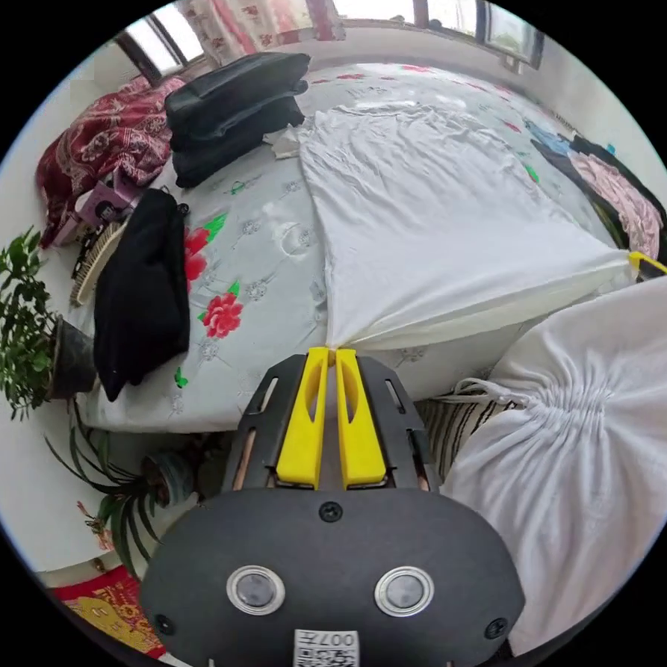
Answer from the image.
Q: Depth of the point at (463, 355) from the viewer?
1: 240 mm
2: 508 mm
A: 1
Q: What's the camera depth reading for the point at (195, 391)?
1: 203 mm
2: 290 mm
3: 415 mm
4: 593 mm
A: 2
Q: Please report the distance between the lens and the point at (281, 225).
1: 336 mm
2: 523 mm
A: 1
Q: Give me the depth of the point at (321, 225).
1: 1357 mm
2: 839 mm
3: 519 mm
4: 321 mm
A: 4
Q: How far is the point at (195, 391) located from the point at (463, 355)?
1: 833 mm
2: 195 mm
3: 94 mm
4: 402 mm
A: 4
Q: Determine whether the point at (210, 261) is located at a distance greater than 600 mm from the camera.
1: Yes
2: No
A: 2
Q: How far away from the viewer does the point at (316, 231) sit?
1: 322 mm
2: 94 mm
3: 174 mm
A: 1
